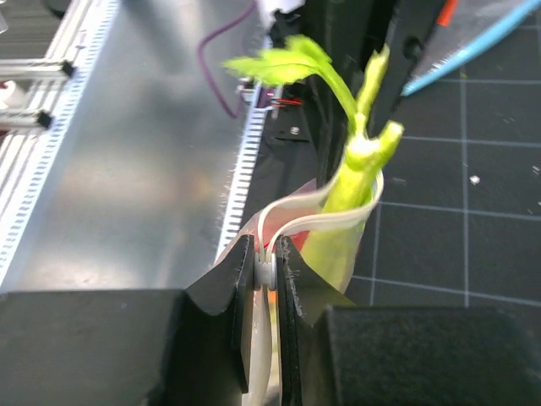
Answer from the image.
<question>depth from camera for pixel x=366, y=279</question>
<answer>41.6 centimetres</answer>
<question>depth from camera for pixel x=17, y=366</question>
<answer>3.0 centimetres</answer>
<question>depth from camera for pixel x=390, y=379</question>
<answer>2.9 centimetres</answer>
<question>depth from camera for pixel x=416, y=46</question>
<answer>15.1 centimetres</answer>
<question>depth from camera for pixel x=283, y=252</question>
<answer>11.6 centimetres</answer>
<question>depth from camera for pixel x=282, y=178</question>
<answer>48.2 centimetres</answer>
<question>How far is pixel x=447, y=284 from where the picture was taken?</question>
<answer>39.7 centimetres</answer>
<question>How long would a straight line from pixel x=17, y=366 to pixel x=416, y=46 be?</question>
<answer>17.4 centimetres</answer>
